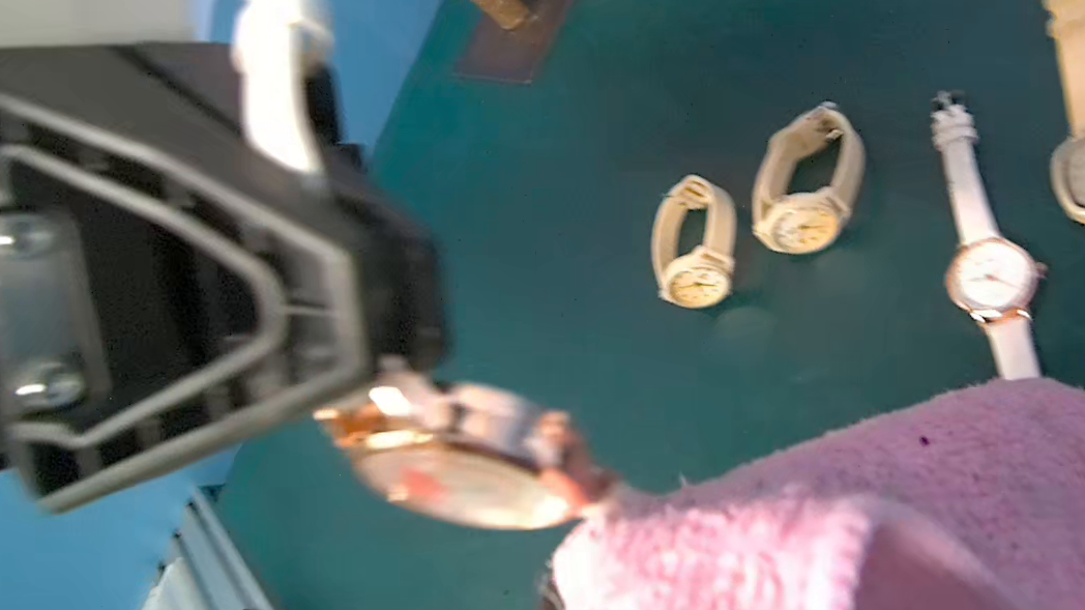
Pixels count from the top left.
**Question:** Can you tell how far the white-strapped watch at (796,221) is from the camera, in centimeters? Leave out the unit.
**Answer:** 32.3

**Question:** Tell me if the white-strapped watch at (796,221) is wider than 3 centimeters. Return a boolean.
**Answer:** true

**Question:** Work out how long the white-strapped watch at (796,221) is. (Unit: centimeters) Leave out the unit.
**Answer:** 7.5

